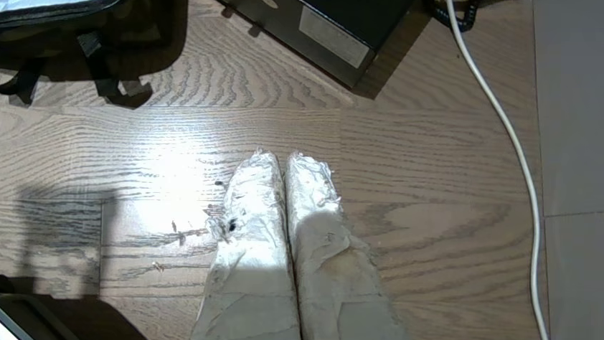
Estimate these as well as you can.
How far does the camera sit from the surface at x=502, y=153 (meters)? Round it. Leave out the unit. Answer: 0.68
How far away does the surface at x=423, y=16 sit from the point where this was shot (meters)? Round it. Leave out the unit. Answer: 0.70
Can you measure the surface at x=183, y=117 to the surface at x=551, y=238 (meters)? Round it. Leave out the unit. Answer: 0.53
